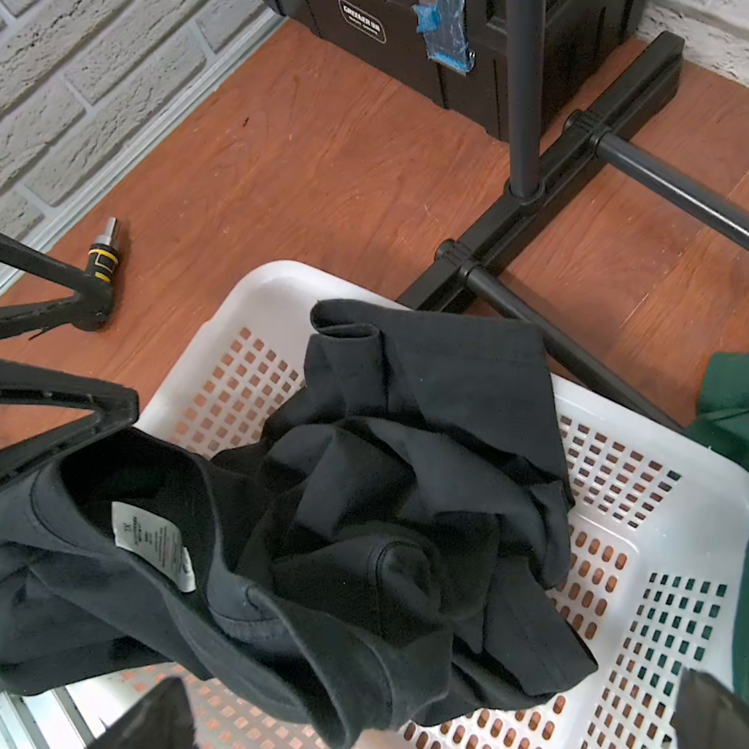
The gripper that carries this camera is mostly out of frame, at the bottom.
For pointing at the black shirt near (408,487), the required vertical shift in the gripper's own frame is down.
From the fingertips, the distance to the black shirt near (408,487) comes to 20.4 centimetres.
